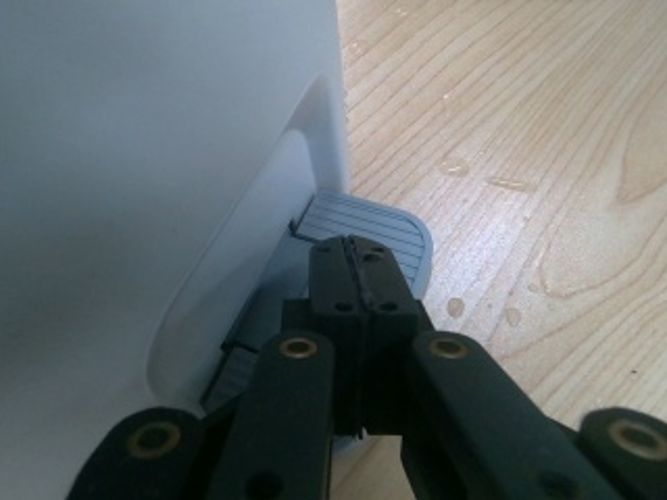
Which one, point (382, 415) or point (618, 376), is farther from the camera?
point (618, 376)

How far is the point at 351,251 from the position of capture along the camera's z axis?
96 millimetres

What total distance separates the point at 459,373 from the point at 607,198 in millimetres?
119

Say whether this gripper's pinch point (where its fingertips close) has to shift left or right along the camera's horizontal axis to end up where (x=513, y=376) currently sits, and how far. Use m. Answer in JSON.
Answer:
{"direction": "right", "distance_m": 0.049}

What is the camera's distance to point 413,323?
7.6 cm

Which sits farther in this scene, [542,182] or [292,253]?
[542,182]

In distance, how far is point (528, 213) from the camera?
0.503 ft

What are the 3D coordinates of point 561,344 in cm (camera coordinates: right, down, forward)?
(6.4, 2.7, 13.3)

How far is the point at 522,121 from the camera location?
17.2cm

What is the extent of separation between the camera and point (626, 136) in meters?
0.164

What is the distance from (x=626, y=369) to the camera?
12.7 centimetres

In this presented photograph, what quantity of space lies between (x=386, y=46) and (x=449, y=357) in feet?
0.555

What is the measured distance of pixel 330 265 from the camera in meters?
0.090

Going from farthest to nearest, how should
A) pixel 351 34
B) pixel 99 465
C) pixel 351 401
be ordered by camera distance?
pixel 351 34, pixel 351 401, pixel 99 465

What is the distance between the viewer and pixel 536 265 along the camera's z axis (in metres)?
0.144

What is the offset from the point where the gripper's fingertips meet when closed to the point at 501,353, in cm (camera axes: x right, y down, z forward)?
(4.7, 2.2, 1.9)

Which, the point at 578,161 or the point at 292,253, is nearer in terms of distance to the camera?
the point at 292,253

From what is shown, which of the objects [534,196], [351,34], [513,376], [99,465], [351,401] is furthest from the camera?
[351,34]

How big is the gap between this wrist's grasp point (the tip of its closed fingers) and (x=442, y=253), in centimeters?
5.0

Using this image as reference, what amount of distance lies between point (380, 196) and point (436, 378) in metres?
0.105

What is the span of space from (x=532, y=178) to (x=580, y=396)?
7.3 cm

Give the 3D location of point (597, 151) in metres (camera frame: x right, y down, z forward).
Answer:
(0.091, -0.034, 0.163)

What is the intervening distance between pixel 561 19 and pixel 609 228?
0.335ft

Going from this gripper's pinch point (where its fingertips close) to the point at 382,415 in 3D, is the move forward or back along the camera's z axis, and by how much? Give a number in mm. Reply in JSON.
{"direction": "back", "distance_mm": 34}

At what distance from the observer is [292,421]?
54mm

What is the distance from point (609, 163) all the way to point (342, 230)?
0.105 meters

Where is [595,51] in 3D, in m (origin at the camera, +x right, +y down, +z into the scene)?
(0.103, -0.079, 0.185)
